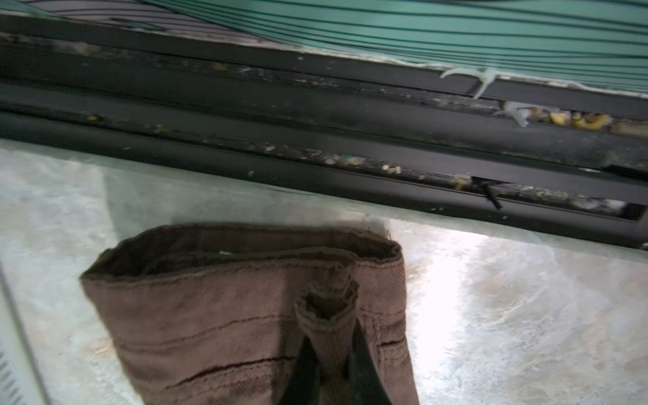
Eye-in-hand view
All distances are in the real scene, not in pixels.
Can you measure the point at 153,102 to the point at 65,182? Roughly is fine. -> About 68 mm
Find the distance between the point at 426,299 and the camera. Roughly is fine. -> About 130 mm
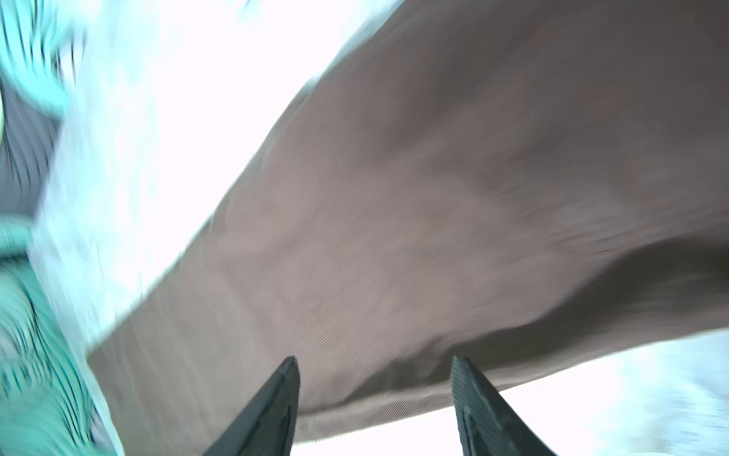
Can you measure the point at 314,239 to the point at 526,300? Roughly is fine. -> About 167 mm
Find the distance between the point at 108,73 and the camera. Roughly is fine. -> About 326 mm
